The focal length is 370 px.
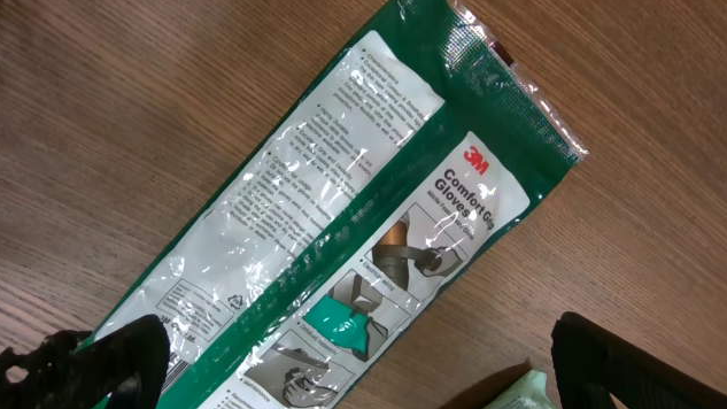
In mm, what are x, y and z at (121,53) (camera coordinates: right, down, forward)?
(-116, -72, 176)

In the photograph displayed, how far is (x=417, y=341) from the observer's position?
235mm

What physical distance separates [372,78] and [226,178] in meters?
0.09

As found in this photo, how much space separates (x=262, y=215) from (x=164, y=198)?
0.175ft

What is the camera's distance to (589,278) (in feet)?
0.80

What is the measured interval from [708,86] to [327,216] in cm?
24.6

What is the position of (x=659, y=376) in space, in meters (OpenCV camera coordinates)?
(0.052, 0.030, 0.065)

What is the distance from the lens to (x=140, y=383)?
3.13 inches

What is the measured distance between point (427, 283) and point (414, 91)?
0.10m

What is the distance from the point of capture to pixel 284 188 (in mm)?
188

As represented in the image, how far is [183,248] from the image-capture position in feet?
0.62

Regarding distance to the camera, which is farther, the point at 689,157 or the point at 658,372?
the point at 689,157

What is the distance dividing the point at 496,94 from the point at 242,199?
5.73 inches

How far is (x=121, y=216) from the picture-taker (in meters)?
0.19

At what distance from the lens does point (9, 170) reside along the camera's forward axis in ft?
0.59

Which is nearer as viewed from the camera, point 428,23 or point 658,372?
point 658,372

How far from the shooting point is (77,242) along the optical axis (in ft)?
0.63

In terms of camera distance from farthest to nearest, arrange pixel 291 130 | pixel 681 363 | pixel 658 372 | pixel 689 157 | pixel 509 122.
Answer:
pixel 681 363 → pixel 689 157 → pixel 509 122 → pixel 291 130 → pixel 658 372

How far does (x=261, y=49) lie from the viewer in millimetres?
185

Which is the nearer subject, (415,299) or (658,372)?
(658,372)

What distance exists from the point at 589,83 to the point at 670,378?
19.7 centimetres

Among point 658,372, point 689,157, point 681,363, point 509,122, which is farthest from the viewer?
point 681,363

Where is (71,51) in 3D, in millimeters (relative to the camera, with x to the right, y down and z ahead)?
(-137, -72, 173)
